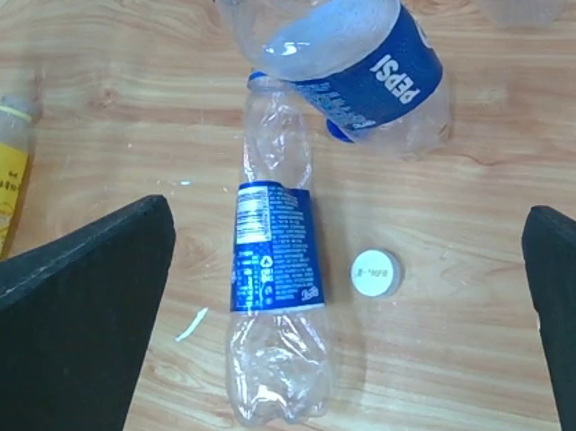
**Should someone behind the camera, looking the same way, grab the white cap located at (376, 273) with their left or right hand to avoid reaching across their body?**
right

**A curtain drawn across the picture starting from the right side would cover which first, the white cap located at (376, 273) or the label located at (274, 252)?**
the white cap

